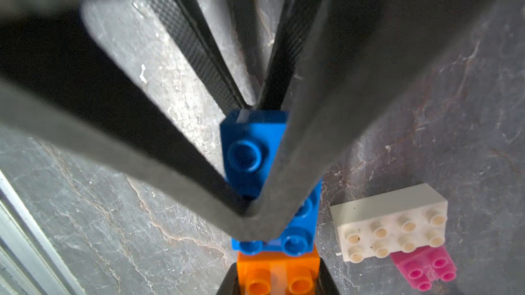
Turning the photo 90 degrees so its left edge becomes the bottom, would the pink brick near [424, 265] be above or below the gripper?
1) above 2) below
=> 1)
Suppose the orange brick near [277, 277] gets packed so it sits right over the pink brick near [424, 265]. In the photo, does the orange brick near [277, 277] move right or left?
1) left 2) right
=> 2)
